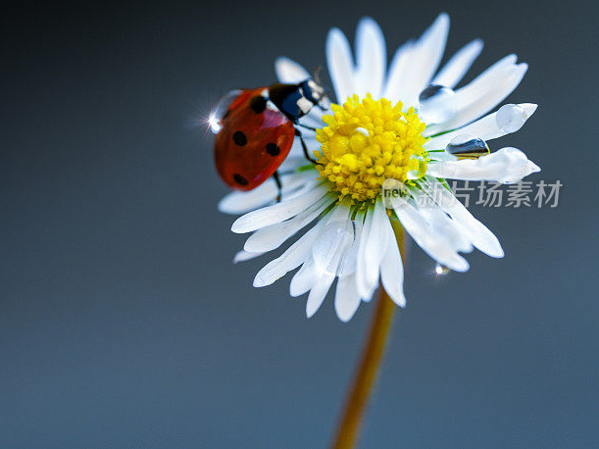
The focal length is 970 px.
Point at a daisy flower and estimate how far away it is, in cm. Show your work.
Position in the image: (383, 161)
Endpoints: (266, 284), (510, 55)
Apparent size = sqrt((510 - 266)**2 + (284 - 55)**2) = 335 px
Actual size ~ 1.9 cm
Depth = focal length * actual size / apparent size = 970 * 1.9 / 335 = 5.5 cm
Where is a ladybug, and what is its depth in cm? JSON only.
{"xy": [261, 130], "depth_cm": 5.6}
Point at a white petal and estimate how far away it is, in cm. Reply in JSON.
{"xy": [487, 167], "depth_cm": 5.0}
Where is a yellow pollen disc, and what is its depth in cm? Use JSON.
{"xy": [369, 147], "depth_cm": 5.4}
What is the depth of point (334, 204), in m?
0.057
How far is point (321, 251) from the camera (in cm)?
5.3
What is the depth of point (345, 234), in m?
0.054
